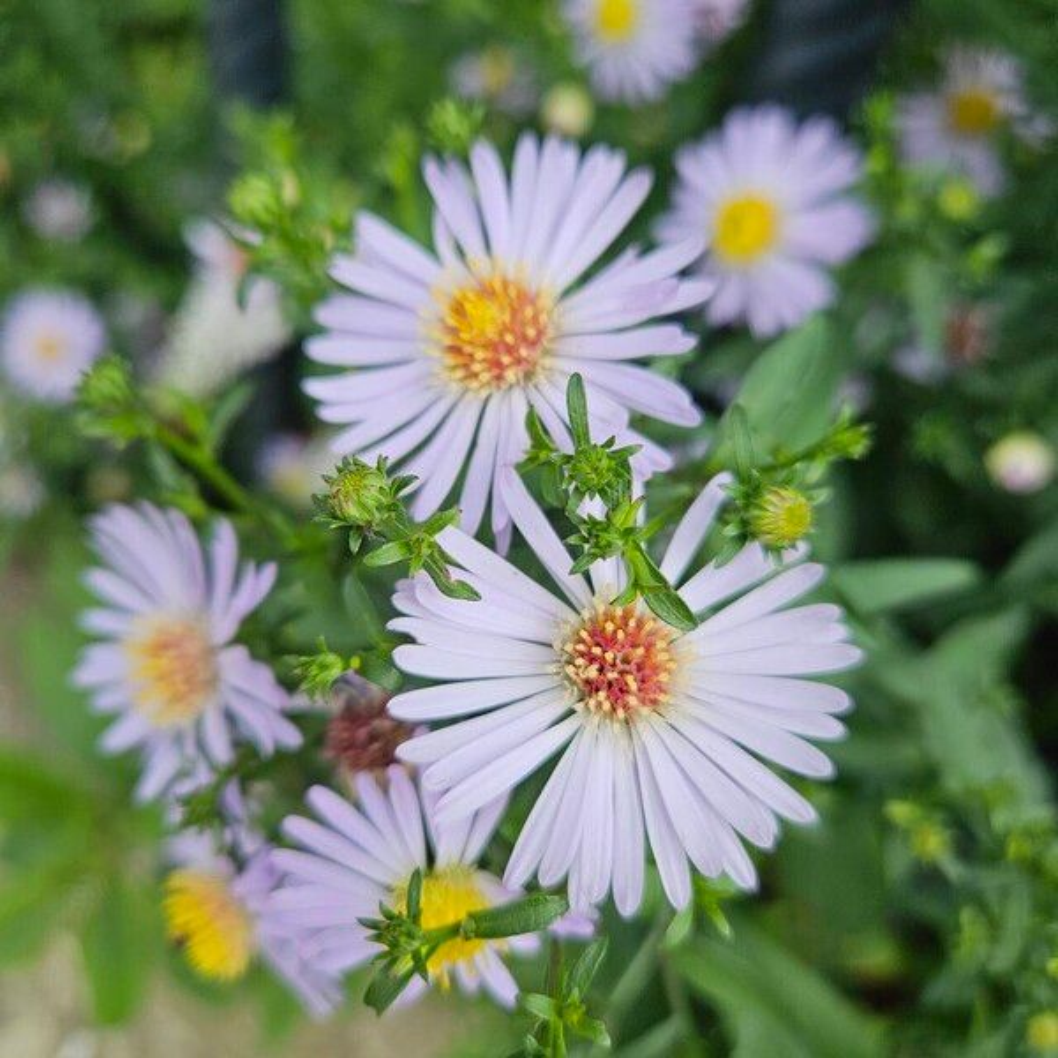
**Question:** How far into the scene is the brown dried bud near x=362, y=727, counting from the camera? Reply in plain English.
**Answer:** Maybe 13.1 centimeters.

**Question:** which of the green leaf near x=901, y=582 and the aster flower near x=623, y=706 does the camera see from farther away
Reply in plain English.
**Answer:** I'd go with the green leaf.

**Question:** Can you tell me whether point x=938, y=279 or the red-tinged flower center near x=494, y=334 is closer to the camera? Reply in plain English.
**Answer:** It looks like the red-tinged flower center near x=494, y=334 is nearer.

